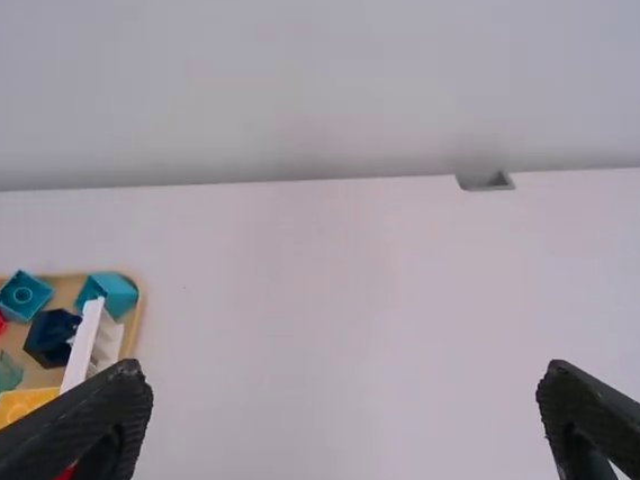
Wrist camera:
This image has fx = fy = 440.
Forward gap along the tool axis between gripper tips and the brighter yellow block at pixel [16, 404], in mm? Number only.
140
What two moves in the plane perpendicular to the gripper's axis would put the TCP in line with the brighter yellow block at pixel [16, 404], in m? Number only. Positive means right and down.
(-0.218, 0.164)
